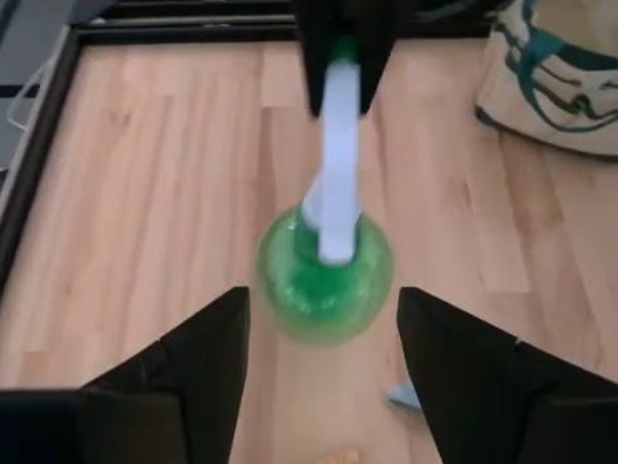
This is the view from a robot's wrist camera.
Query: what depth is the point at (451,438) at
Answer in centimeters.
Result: 8.1 cm
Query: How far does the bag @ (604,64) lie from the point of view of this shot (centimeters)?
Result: 37.8 cm
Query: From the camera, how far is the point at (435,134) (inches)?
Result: 20.1 in
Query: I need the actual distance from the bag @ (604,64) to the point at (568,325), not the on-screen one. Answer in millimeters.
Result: 232 mm
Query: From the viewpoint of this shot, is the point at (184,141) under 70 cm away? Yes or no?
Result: yes
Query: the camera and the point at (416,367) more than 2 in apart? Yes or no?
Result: yes
